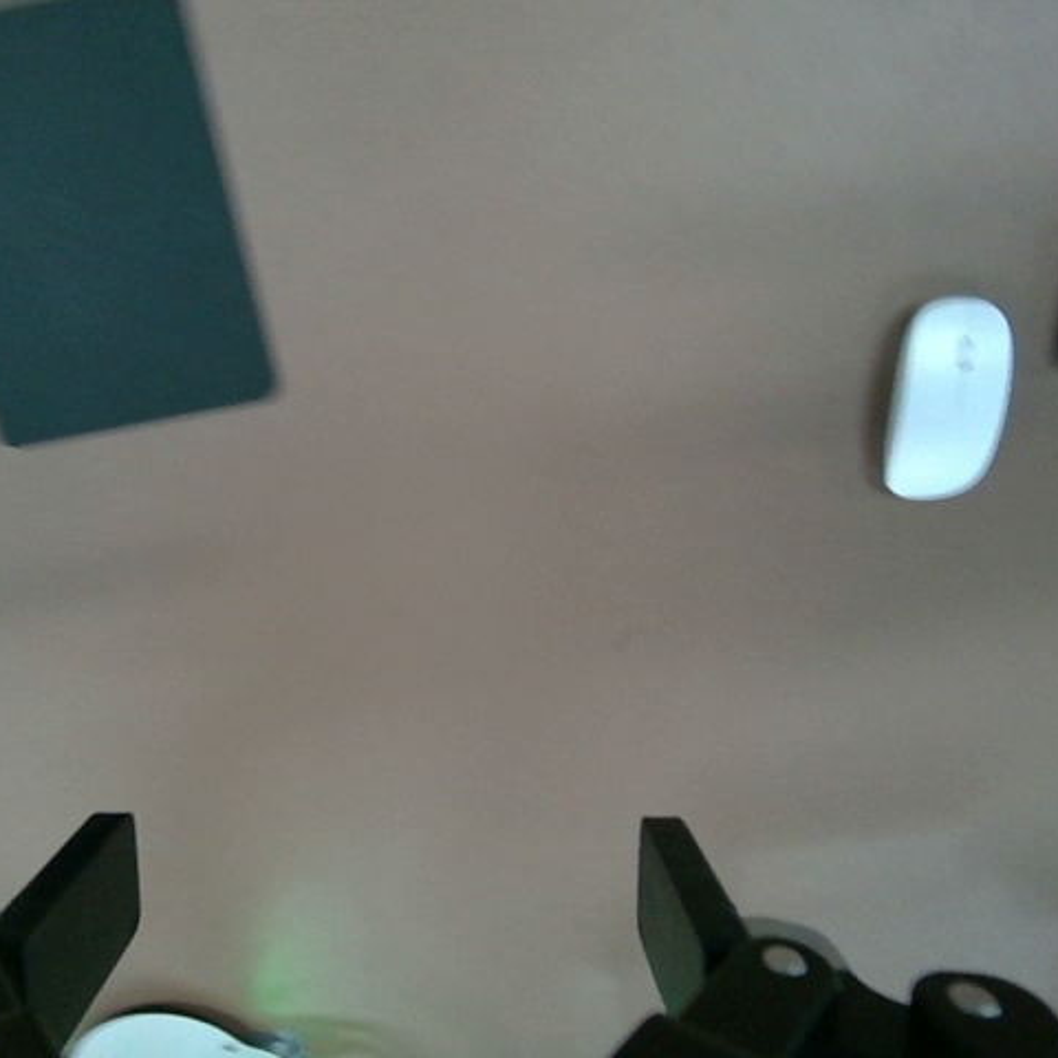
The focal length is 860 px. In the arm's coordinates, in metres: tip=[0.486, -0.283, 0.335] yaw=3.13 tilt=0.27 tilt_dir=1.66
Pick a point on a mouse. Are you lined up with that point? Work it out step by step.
Mouse: pixel (946, 397)
Where the gripper would land: (403, 439)
Offset right in the image ≈ 0.294 m
Offset up in the image ≈ 0.022 m
Image right, in the arm's axes = (cos(yaw), sin(yaw)) = (cos(3.13), sin(3.13)) = (-1.000, 0.012)
Image up, in the arm's axes = (-sin(yaw), cos(yaw)) = (-0.012, -1.000)
Move = offset right * image right + offset up * image up = 0.294 * (-1.000, 0.012) + 0.022 * (-0.012, -1.000) = (-0.294, -0.018) m
New position = tip + move = (0.486, -0.283) + (-0.294, -0.018) = (0.192, -0.301) m
Length of the move = sqrt((-0.294)^2 + (-0.018)^2) = 0.295 m
Lined up (within 0.02 m)? 0.295 >= 0.02, so no
